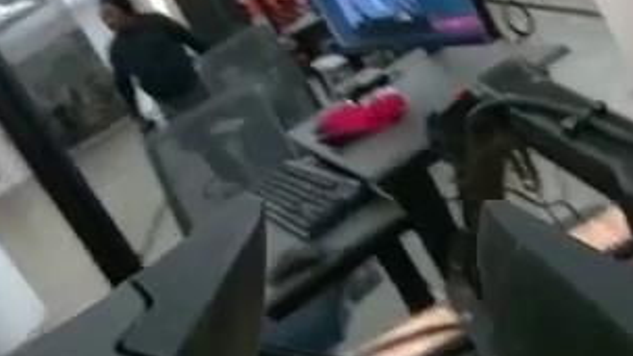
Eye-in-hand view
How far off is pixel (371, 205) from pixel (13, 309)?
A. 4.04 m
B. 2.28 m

A

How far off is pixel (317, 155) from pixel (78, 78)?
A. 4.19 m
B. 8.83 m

A

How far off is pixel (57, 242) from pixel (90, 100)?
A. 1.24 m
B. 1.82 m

A

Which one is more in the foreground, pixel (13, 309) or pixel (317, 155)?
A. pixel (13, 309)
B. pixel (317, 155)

B

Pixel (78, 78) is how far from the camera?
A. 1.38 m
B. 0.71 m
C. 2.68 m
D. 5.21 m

D

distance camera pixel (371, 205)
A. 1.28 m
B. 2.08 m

A

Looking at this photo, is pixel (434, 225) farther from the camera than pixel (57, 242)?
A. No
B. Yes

A

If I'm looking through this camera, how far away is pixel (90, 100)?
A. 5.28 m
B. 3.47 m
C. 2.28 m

A

